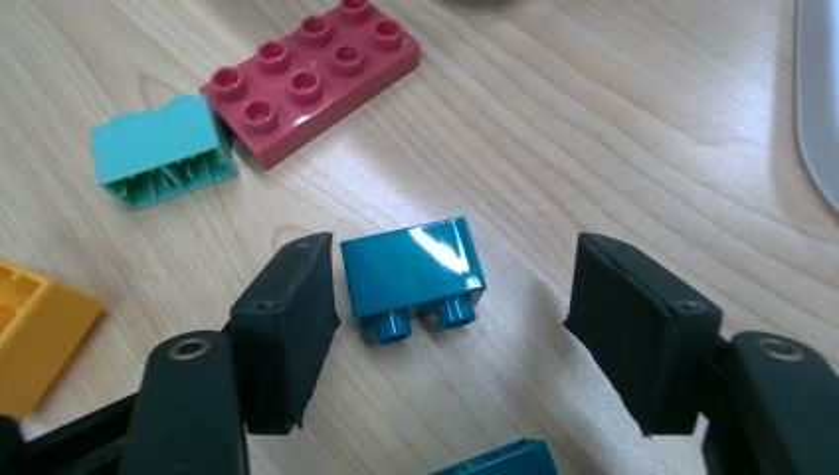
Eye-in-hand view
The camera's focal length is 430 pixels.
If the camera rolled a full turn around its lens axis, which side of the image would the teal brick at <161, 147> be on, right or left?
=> left
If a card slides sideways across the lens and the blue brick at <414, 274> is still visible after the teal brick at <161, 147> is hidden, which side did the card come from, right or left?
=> left
